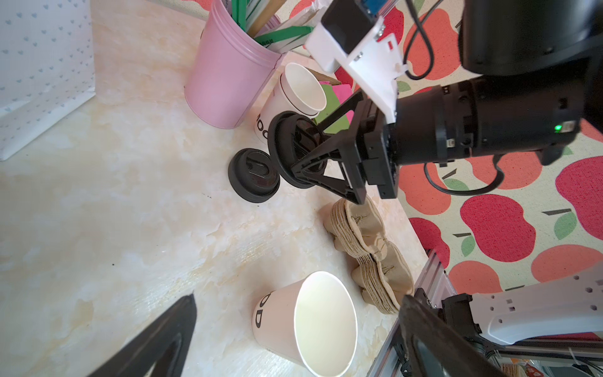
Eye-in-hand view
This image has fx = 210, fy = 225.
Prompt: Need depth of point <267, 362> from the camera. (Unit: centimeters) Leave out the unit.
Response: 26.8

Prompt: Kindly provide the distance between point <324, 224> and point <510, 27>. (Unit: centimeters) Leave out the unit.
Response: 35.5

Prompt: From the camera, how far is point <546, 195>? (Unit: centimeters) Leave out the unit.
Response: 52.0

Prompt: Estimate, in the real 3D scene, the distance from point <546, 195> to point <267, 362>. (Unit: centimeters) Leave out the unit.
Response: 72.6

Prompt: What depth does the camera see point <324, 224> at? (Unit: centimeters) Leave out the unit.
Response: 42.7

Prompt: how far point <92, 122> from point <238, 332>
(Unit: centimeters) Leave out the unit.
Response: 29.7

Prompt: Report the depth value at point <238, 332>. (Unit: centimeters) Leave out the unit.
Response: 26.1

